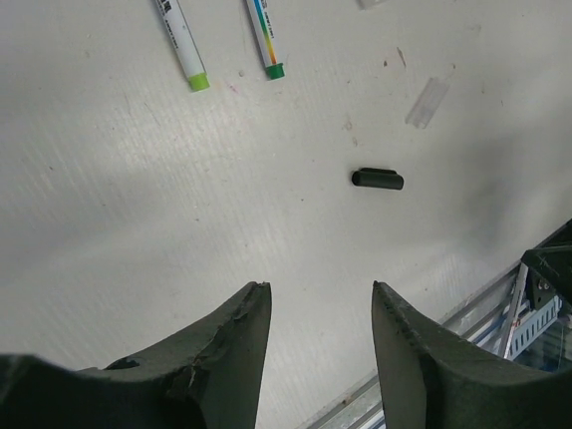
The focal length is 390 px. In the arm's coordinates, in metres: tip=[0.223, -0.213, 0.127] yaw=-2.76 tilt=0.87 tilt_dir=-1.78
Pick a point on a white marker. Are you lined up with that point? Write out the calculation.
White marker: pixel (171, 13)
Going straight down, the gripper lands at: (222, 242)
Gap right in the picture ~ -0.026 m
Gap up in the picture ~ 0.121 m
Picture right, in the arm's axes = (cos(yaw), sin(yaw)) = (cos(-2.76), sin(-2.76)) = (-0.928, -0.372)
Picture up, in the arm's axes = (-sin(yaw), cos(yaw)) = (0.372, -0.928)
Move = gap right * picture right + gap up * picture up = -0.026 * (-0.928, -0.372) + 0.121 * (0.372, -0.928) = (0.069, -0.103) m
New position = tip + move = (0.223, -0.213) + (0.069, -0.103) = (0.292, -0.316) m
Distance to move = sqrt(0.069**2 + (-0.103)**2) = 0.124 m
Lined up (within 0.02 m)? 0.124 >= 0.02, so no
